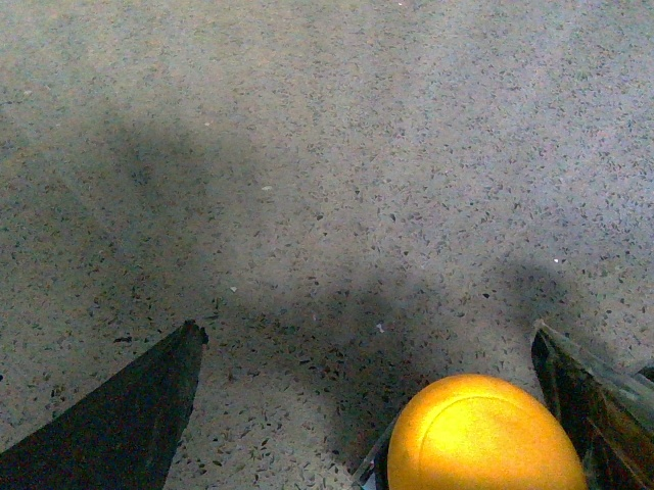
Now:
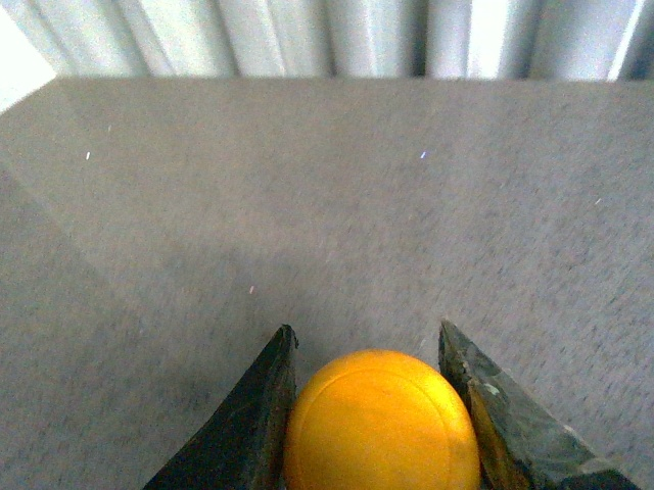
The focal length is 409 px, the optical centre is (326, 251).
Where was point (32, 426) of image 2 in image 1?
out of view
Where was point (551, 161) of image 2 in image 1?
out of view
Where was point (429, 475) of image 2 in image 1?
moved
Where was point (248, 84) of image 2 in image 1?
out of view
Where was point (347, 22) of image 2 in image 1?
out of view
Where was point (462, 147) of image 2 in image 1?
out of view
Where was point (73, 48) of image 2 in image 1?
out of view
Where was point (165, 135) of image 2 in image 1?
out of view
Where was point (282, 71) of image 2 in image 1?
out of view
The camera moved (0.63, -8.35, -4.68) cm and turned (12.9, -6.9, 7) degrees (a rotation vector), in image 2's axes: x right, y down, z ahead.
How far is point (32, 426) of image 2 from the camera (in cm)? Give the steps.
In image 1: out of view, so can't triangulate
Depth ~ 27.0 cm
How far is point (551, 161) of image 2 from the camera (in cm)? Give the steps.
In image 1: out of view, so can't triangulate
Depth ~ 37.9 cm
